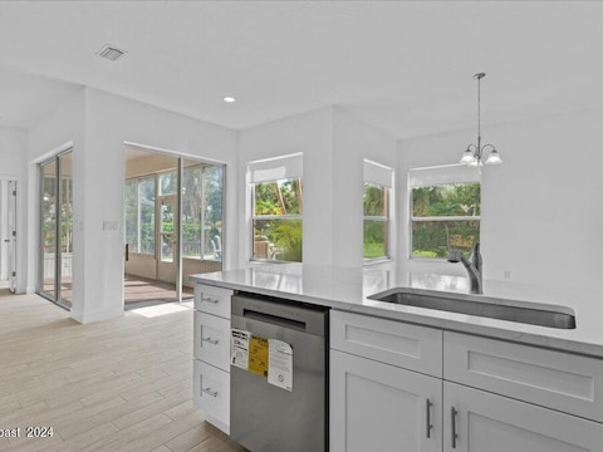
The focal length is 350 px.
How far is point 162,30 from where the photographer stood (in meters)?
2.90

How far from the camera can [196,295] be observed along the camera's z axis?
1987 millimetres

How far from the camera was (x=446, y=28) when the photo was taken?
2777mm

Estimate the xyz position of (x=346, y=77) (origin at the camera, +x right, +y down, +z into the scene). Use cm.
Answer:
(48, -160, 375)

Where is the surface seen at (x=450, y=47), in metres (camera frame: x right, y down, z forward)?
(1.32, -1.58, 3.07)

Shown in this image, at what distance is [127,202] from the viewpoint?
272 inches

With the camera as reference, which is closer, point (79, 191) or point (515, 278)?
point (79, 191)

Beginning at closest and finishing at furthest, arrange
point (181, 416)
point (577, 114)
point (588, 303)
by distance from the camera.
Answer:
1. point (588, 303)
2. point (181, 416)
3. point (577, 114)

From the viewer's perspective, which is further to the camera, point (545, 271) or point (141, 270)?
point (141, 270)

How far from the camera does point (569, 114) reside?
15.4 feet

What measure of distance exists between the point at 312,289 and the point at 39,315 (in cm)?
446

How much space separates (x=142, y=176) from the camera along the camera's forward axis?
657cm

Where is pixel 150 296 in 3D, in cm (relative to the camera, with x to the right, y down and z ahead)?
(-233, 110, 548)

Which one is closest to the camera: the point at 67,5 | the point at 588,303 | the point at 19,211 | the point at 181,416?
the point at 588,303

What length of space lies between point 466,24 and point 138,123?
3842 millimetres

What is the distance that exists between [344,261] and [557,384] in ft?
12.7

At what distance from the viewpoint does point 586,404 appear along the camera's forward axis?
2.92ft

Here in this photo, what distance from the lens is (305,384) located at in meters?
1.47

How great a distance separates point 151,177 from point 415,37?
202 inches

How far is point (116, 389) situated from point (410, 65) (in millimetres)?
3755

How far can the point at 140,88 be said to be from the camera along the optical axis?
161 inches

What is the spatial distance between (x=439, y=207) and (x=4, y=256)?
8.48 meters

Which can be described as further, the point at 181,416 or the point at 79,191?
the point at 79,191
